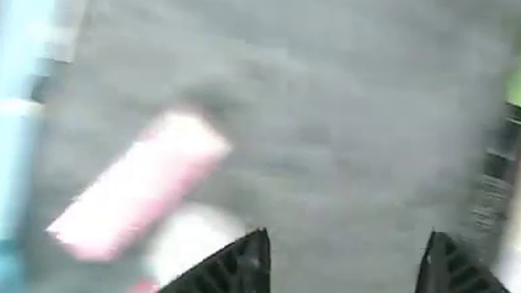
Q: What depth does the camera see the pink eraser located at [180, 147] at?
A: 19.1 cm.
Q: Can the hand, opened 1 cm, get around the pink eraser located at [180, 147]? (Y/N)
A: N.
